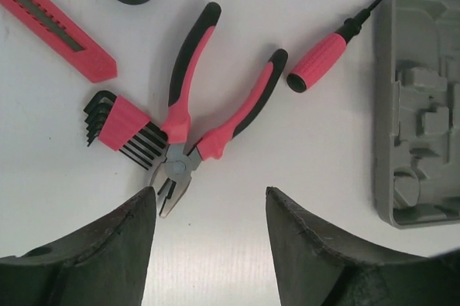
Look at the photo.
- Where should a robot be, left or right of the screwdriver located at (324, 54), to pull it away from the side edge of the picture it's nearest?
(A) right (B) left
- B
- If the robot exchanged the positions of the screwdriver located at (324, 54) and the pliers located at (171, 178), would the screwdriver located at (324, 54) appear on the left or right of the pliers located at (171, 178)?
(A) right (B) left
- B
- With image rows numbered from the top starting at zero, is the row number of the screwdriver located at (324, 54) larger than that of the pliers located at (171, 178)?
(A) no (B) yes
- A
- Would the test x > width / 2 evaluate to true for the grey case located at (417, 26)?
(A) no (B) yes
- B
